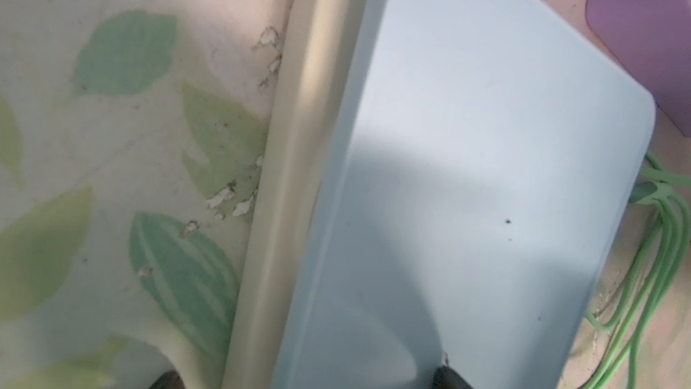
Q: What is the forward (approach-axis) distance from the jaw tips to the purple power strip near 652,19? (in centimeters) Roughly is fine. Number only.
A: 8
Q: Is the purple power strip near 652,19 right of the gripper or left of it?
A: right
Q: In the gripper frame, how far must I translate up or down so I'm aligned with the purple power strip near 652,19? (in centimeters) Roughly is fine. Number only. Positive means up.
A: 9
